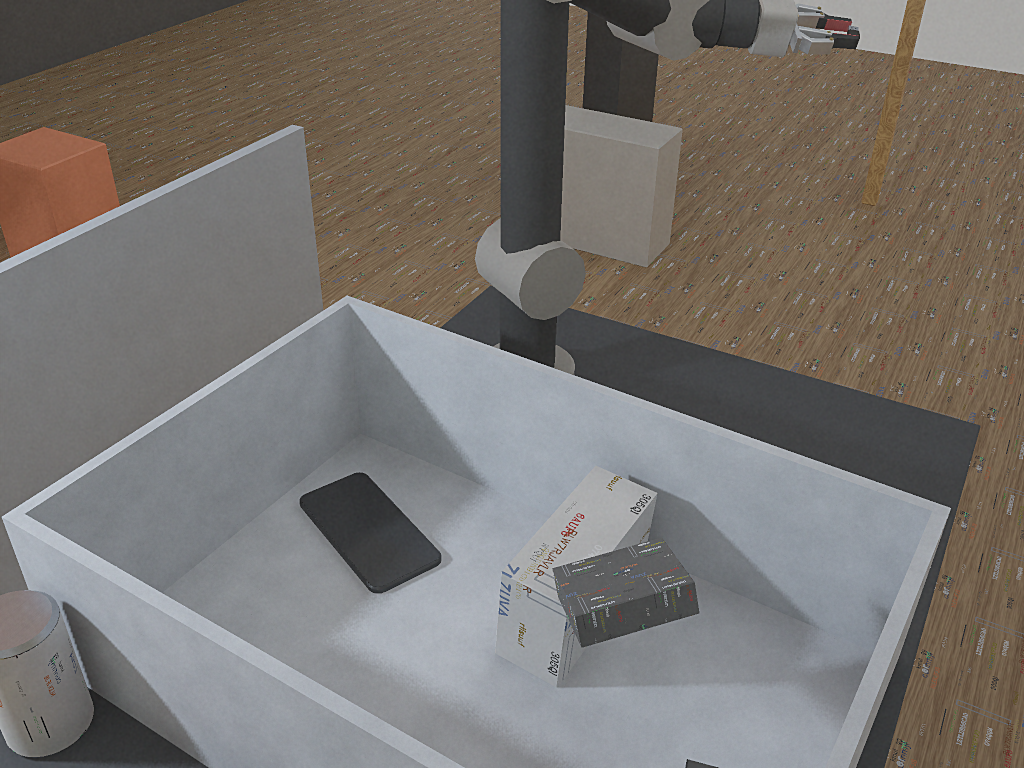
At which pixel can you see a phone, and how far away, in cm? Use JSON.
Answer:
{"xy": [370, 532], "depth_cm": 96.8}

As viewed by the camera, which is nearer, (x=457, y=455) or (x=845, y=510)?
(x=845, y=510)

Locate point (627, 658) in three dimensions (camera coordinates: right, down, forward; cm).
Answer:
(9.9, 23.5, 85.6)

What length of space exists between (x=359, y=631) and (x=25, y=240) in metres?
2.287

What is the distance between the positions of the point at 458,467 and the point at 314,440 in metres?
0.152

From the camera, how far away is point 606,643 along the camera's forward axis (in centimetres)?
86.9

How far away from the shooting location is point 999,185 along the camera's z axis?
3327 mm

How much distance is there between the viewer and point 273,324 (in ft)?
4.950

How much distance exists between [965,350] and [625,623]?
2.070m

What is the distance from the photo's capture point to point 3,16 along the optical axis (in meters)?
3.958

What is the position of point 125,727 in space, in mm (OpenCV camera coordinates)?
(-308, 274, 796)

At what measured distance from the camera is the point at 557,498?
38.90 inches

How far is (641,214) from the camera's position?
2.735 metres

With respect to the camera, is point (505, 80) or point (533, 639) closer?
point (533, 639)

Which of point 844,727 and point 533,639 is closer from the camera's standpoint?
point 844,727

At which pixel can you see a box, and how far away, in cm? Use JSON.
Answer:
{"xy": [625, 591], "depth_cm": 71.8}

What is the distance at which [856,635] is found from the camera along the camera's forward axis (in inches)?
34.13

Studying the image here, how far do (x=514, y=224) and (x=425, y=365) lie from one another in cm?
17.9

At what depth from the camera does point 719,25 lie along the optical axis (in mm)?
1154
